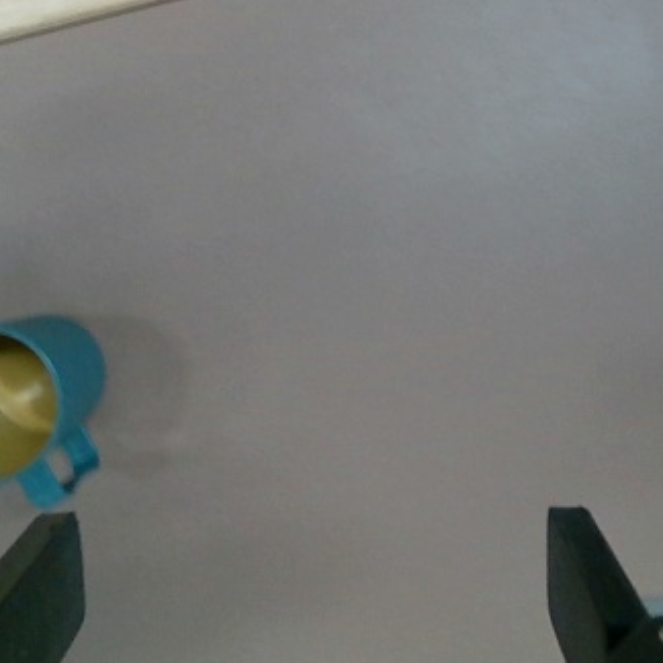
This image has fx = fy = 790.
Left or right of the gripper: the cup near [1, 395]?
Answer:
Left.
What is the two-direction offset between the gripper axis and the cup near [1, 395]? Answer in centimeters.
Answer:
Left: 21.5 cm / down: 7.9 cm.
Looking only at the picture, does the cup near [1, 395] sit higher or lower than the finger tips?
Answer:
Higher.
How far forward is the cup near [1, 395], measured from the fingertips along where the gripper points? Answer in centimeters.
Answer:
Approx. 32.3 cm.
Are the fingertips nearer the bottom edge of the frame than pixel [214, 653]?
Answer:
No.
